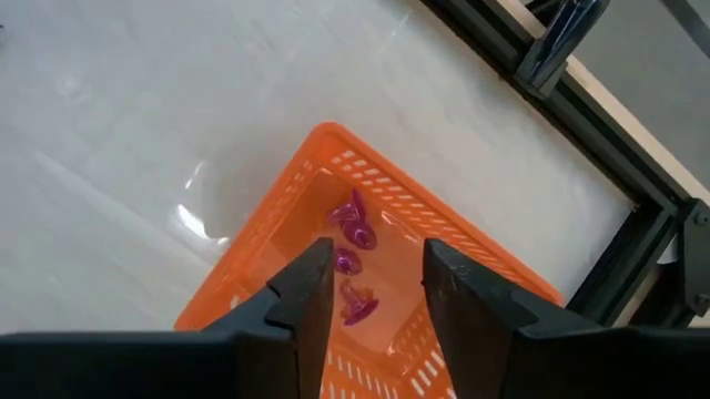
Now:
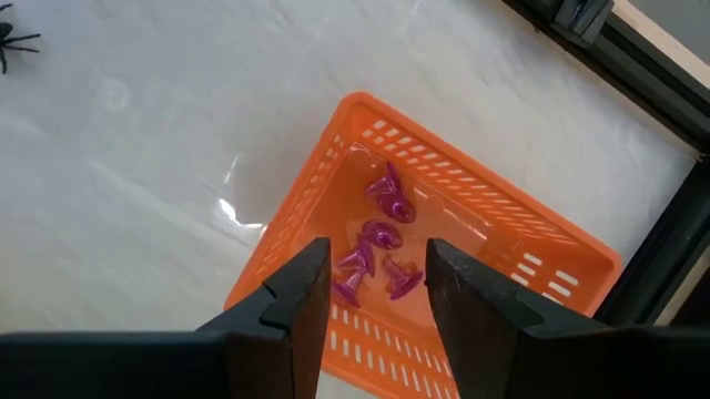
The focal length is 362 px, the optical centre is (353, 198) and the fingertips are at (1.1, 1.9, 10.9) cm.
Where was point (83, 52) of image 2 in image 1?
[48, 46]
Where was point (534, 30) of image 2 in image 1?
[497, 78]
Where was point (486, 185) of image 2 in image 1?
[444, 220]
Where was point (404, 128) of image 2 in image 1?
[372, 160]
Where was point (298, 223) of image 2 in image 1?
[259, 243]
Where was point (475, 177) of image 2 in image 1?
[435, 212]
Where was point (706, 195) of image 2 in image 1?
[638, 241]
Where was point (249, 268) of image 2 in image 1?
[207, 285]
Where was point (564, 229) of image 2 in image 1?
[512, 267]
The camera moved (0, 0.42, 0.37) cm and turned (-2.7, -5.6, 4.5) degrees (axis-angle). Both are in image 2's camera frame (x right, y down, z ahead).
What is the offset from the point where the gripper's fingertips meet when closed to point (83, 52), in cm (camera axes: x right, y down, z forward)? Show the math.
Match in image 1: (48, 46)
Lens distortion: small
With the camera's turn undone = (48, 46) rotated by (2.7, 5.6, -4.5) degrees = (89, 60)
Disparity in y = 60 − 52 = 8 px, too small to triangulate
Depth ≈ 18.2 cm
Right of the camera ≈ -13.8 cm
Down from the camera ≈ -7.4 cm
From the fingertips = (right, down, depth) − fingertips = (-13.8, -7.4, 18.2) − (1.1, 1.9, 10.9) = (-14.9, -9.3, 7.3) cm
Between the fingers? no
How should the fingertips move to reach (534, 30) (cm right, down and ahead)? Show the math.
Match in image 1: (497, 78)
Lens distortion: small
With the camera's turn undone = (497, 78) rotated by (2.7, 5.6, -4.5) degrees = (531, 40)
Disparity in y = 40 − 30 = 10 px
Pixels from centre = 40 − 198 = -158 px
Depth = (focal length × move down − pixels from centre × move ahead) / disparity = (362 × 0.42 − (-158) × 0.37) / 10 = (152.04 − (-58.46)) / 10 = 210.5 / 10 = 21.1 cm
Right of the camera = (x − centre x) × depth / focal length = (534 − 353) × 21.1 / 362 = 10.6 cm
Down from the camera = (y − centre y) × depth / focal length = (30 − 198) × 21.1 / 362 = -9.8 cm
From the fingertips = (right, down, depth) − fingertips = (10.6, -9.8, 21.1) − (1.1, 1.9, 10.9) = (9.5, -11.7, 10.2) cm
Between the fingers? no
